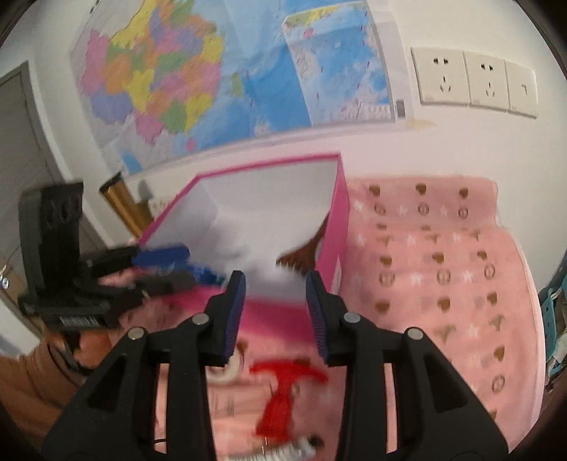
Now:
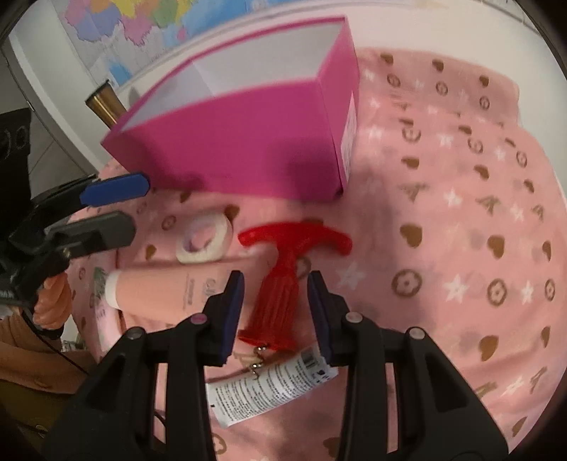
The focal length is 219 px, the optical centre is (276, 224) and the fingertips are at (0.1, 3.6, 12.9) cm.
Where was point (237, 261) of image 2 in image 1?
[248, 385]
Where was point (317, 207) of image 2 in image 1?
[306, 349]
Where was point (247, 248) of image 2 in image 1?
[256, 375]
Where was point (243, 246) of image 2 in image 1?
[252, 373]
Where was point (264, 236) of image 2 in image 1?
[267, 368]
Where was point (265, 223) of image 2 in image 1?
[268, 358]
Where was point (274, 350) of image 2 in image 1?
[275, 440]
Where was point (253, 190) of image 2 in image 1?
[259, 332]
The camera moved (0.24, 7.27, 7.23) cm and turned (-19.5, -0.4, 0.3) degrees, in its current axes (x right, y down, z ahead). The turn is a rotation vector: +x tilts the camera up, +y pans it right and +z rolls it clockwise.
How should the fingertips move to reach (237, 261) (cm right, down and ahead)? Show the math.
Match in image 1: (248, 385)
Lens distortion: too large to triangulate
Depth by eye ≈ 16.7 cm
Right of the camera = (x - centre x) · depth / focal length = (237 - 276) · 16.7 / 219 = -3.0 cm
Down from the camera = (y - centre y) · depth / focal length = (261 - 224) · 16.7 / 219 = 2.8 cm
Offset = (right, down, depth) - fingertips = (-3.0, 2.8, 16.7) - (0.1, 3.6, 12.9) = (-3.1, -0.8, 3.8) cm
Between the fingers? no
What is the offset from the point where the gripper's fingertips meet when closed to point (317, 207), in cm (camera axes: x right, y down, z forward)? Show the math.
Match in image 1: (306, 349)
Lens distortion: too large to triangulate
Depth by eye ≈ 17.6 cm
Right of the camera = (x - centre x) · depth / focal length = (317 - 276) · 17.6 / 219 = 3.3 cm
Down from the camera = (y - centre y) · depth / focal length = (207 - 224) · 17.6 / 219 = -1.4 cm
Offset = (right, down, depth) - fingertips = (3.3, -1.4, 17.6) - (0.1, 3.6, 12.9) = (3.2, -5.0, 4.7) cm
Between the fingers? no
